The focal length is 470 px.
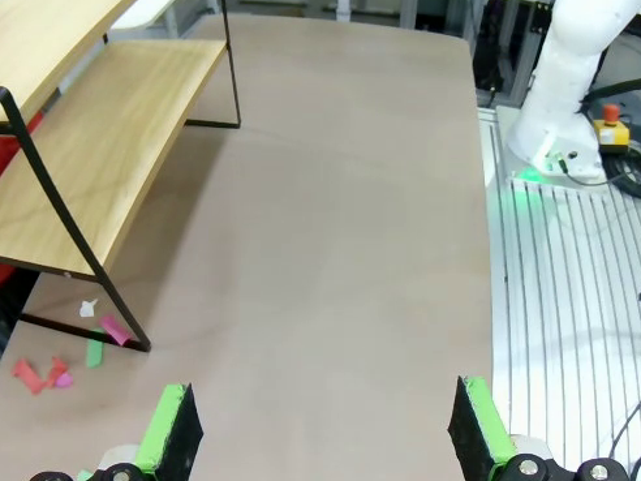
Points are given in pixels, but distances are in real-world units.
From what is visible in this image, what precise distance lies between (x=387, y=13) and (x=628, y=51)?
161.2 cm

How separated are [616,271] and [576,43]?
16.44 inches

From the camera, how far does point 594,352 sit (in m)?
0.664

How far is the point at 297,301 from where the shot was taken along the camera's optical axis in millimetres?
561

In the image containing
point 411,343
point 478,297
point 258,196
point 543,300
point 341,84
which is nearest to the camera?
point 411,343

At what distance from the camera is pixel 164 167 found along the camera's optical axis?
27.51 inches

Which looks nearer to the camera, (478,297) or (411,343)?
(411,343)

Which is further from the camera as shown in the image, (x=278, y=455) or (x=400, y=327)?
(x=400, y=327)

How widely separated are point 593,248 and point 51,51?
884 mm

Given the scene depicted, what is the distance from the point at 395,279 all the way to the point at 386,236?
6.7 centimetres

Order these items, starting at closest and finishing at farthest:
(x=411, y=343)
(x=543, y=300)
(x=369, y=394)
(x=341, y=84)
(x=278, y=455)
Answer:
(x=278, y=455) → (x=369, y=394) → (x=411, y=343) → (x=543, y=300) → (x=341, y=84)

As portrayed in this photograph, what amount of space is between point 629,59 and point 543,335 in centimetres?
188.6

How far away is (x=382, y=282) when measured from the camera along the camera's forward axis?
579 millimetres

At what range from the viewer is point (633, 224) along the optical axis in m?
0.829

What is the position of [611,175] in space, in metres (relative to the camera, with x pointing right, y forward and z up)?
(0.638, 0.896, 0.145)

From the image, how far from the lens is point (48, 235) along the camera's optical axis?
0.415 metres

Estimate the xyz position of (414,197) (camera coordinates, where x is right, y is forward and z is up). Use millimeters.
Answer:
(135, 665, 61)

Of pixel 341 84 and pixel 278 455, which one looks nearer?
pixel 278 455

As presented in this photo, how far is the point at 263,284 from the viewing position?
57.4cm

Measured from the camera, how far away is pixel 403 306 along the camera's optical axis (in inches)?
22.00

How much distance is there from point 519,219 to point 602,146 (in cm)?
32.1

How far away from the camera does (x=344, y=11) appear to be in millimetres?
1936

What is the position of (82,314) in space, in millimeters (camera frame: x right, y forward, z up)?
(-299, 540, -93)
